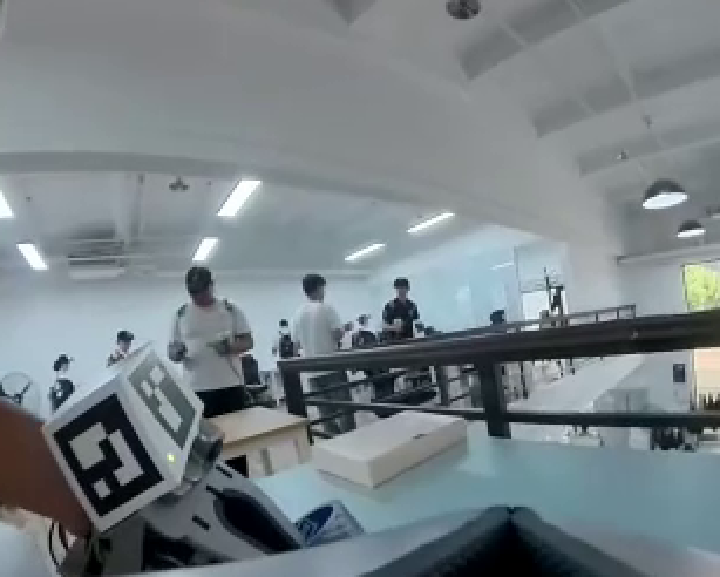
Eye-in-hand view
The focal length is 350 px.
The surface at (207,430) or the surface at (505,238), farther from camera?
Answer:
surface at (505,238)
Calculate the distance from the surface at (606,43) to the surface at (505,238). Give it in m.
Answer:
3.1
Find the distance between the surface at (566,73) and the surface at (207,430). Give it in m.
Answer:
4.6
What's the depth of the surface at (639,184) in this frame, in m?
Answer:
4.8
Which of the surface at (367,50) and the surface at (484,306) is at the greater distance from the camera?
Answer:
surface at (484,306)
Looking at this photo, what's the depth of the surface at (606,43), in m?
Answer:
2.7
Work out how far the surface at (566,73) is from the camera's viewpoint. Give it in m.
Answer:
3.3
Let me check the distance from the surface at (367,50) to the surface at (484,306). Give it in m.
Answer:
3.9
